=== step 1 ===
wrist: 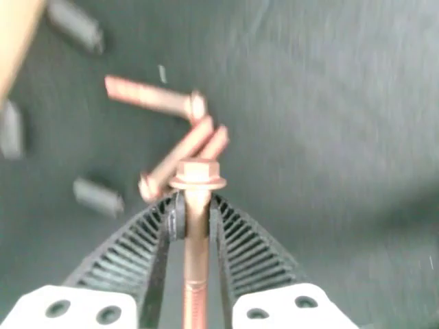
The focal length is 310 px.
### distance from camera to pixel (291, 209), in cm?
23.7cm

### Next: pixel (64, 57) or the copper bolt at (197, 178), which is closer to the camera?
the copper bolt at (197, 178)

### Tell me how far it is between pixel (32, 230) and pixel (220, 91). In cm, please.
19.5cm

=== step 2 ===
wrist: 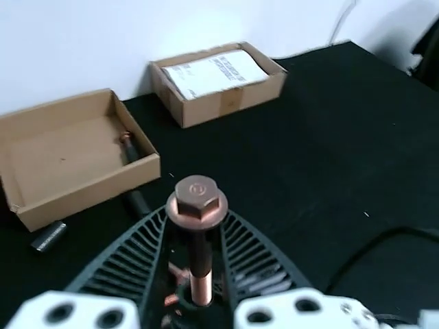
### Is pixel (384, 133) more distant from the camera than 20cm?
yes

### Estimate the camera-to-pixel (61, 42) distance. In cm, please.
29.9cm

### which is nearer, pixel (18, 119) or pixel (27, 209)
pixel (27, 209)

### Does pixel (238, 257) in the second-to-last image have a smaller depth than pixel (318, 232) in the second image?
yes

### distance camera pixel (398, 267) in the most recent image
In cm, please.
30.6cm

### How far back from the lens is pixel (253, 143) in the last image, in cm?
37.8cm

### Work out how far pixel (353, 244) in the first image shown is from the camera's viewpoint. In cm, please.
24.2cm

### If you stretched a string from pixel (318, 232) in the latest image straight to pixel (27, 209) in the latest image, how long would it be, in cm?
25.9cm

